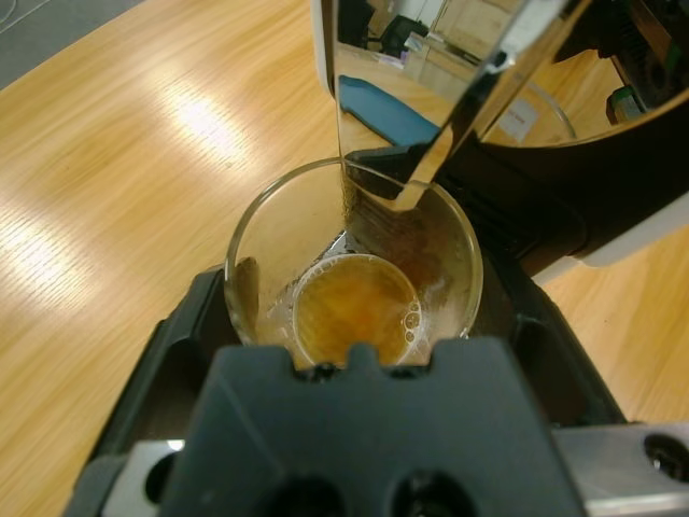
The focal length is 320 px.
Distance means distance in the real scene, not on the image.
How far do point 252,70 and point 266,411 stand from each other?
0.30m

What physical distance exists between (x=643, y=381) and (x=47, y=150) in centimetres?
43.1

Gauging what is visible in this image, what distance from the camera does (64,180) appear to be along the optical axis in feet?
0.74

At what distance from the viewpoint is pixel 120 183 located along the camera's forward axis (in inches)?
8.85

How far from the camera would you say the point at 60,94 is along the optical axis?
0.833ft

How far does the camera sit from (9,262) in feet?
0.67

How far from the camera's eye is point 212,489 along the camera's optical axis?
40 mm

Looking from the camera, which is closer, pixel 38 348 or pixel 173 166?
pixel 38 348

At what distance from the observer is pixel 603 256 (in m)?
0.08

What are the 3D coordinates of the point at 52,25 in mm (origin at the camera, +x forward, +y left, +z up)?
(1384, 1384, 1173)

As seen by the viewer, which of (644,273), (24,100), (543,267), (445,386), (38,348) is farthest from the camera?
(24,100)

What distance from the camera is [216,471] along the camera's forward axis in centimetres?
4.2

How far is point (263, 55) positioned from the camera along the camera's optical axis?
272mm

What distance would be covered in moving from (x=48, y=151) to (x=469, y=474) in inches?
13.08

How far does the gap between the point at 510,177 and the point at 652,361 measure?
0.19m

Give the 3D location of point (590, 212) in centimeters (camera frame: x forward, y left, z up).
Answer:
(7.2, -5.4, 1.5)

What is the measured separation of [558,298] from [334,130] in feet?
0.64

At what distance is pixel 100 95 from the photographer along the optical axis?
0.832ft

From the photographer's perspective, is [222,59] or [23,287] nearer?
[23,287]

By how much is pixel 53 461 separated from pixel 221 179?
0.19 metres

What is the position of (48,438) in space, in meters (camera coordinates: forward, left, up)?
(0.168, 0.164, -0.087)

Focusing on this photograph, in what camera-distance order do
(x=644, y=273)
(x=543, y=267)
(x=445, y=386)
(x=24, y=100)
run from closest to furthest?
1. (x=445, y=386)
2. (x=543, y=267)
3. (x=644, y=273)
4. (x=24, y=100)

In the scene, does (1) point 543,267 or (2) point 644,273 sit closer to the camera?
(1) point 543,267
